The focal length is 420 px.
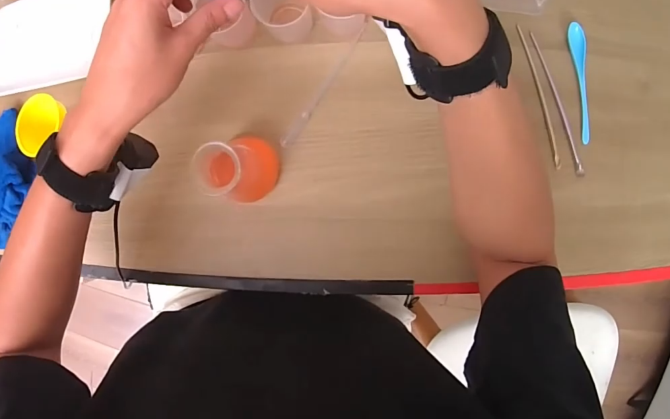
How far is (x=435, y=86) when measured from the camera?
0.740 feet

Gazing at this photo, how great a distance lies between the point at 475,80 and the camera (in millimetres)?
208

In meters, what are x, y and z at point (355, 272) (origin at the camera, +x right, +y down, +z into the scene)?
(0.022, 0.063, 0.418)

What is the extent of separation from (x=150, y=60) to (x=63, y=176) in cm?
9.9

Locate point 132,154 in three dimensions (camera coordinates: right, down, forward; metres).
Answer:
(-0.154, -0.043, 0.288)

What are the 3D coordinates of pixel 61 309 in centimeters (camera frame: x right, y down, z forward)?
(-22.7, 9.0, 29.0)

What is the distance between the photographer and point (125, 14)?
213 mm

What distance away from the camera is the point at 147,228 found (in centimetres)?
41.1

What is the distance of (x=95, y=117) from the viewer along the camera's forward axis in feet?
0.733

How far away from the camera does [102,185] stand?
259 mm

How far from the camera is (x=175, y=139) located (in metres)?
0.404

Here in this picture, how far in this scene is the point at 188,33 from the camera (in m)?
0.243

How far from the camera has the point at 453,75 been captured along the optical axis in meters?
0.212

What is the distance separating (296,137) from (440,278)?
0.206 metres
